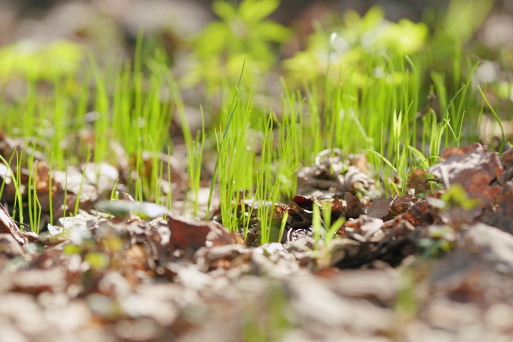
Planning a pinch grasp on the decaying leaf fragment seen at (469,170): how wide is it in mm?
Maybe 29 mm.
Find the distance between the decaying leaf fragment seen at (469,170) and the curled dry leaf seen at (332,177). Measure in mm.
About 108 mm apart.
How far is the decaying leaf fragment seen at (469,170) from me, looking through this camera in mm?
About 281 mm.
What depth does the camera see the curled dry leaf seen at (332,177) at in mm?
Somewhere near 377 mm.
